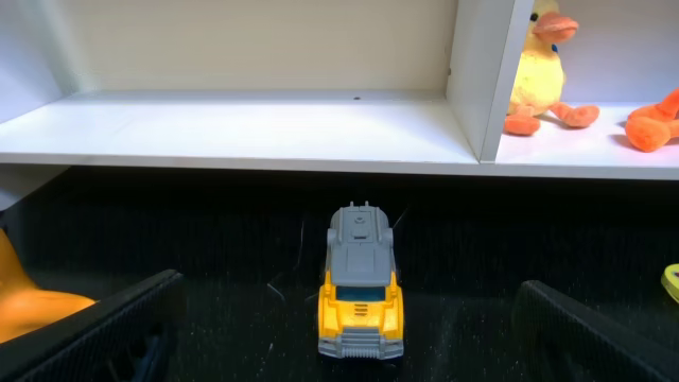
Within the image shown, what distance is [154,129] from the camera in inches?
14.72

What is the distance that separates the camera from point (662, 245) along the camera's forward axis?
32.9cm

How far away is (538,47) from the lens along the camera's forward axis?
13.05 inches

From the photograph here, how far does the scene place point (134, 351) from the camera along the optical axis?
7.5 centimetres

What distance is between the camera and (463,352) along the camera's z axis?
0.248m

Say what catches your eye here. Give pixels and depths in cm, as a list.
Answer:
- yellow toy truck (361,285): 21.9 cm
- white shelf (244,126): 37.3 cm

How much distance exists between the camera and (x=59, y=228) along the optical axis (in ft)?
1.255

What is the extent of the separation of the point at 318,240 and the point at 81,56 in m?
0.437

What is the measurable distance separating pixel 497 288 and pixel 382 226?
12.4cm

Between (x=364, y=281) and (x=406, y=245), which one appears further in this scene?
(x=406, y=245)

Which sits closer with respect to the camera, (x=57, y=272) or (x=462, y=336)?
(x=462, y=336)

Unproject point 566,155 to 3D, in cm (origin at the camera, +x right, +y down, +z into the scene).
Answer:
(20.6, -3.2, 30.1)

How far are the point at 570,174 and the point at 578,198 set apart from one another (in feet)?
0.451

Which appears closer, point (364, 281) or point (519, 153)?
point (364, 281)

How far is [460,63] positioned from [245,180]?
0.959ft

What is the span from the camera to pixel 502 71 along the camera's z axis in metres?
0.256

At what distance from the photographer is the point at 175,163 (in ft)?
1.064

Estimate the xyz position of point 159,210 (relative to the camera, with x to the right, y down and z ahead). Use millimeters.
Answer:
(-205, 23, 403)
